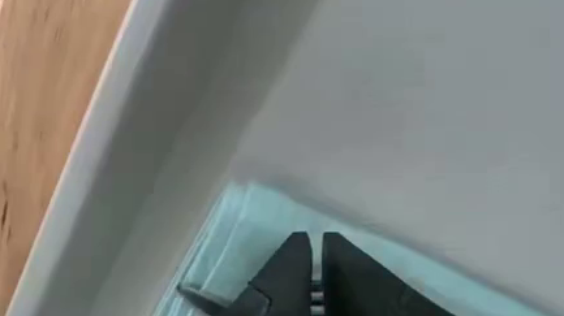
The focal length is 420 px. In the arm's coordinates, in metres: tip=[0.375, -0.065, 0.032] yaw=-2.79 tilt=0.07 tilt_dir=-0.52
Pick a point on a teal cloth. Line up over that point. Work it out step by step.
Teal cloth: pixel (257, 216)
Going straight down, the gripper lands at: (317, 219)
Gap right in the image ≈ -0.018 m
Gap up in the image ≈ 0.002 m
Image right, in the arm's axes = (cos(yaw), sin(yaw)) = (cos(-2.79), sin(-2.79)) = (-0.939, -0.344)
Image up, in the arm's axes = (-sin(yaw), cos(yaw)) = (0.344, -0.939)
Move = gap right * image right + gap up * image up = -0.018 * (-0.939, -0.344) + 0.002 * (0.344, -0.939) = (0.018, 0.004) m
Target = tip + move = (0.375, -0.065) + (0.018, 0.004) = (0.393, -0.061) m
Distance to move = sqrt(0.018^2 + 0.004^2) = 0.018 m
Lined up before the move (within 0.02 m)? 0.018 < 0.02, so yes
